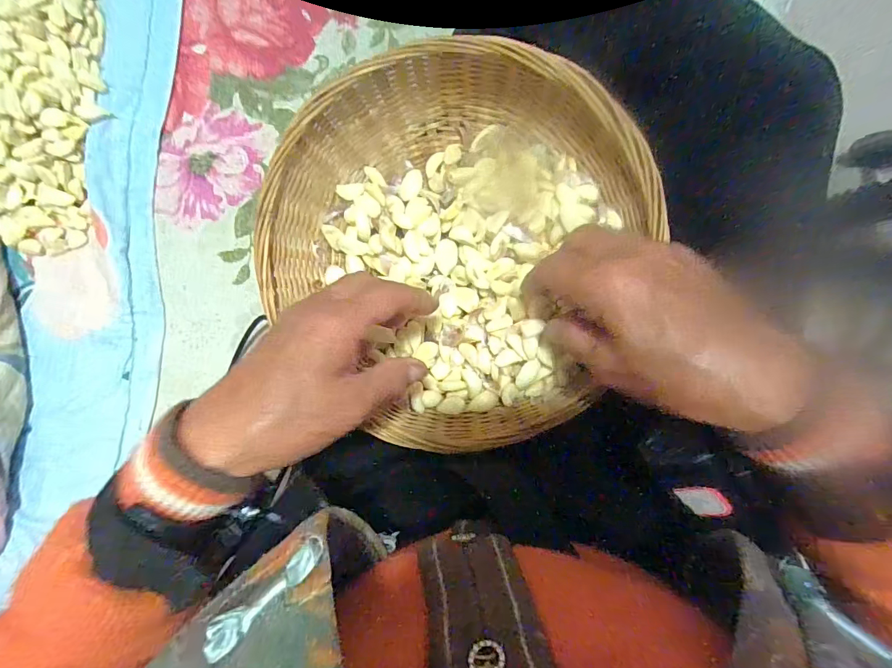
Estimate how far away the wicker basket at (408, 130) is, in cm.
28.6
